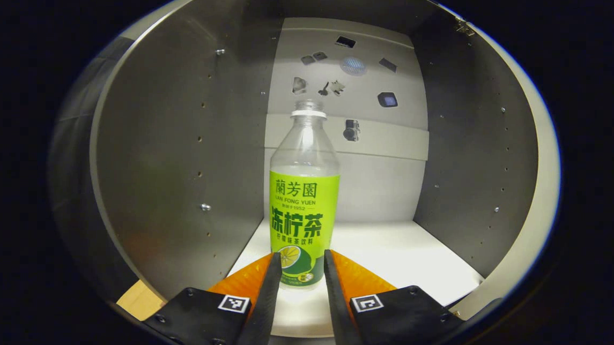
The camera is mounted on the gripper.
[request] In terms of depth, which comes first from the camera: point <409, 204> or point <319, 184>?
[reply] Point <319, 184>.
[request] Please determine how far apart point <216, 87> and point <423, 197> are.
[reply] Roughly 17in.
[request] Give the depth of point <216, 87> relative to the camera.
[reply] Roughly 5in.
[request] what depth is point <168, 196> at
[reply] Roughly 3in.
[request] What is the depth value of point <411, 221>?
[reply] Roughly 14in.
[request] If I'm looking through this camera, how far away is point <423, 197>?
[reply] Roughly 13in.
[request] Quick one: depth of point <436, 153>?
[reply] Roughly 11in.
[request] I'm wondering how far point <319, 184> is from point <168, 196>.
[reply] Roughly 4in.
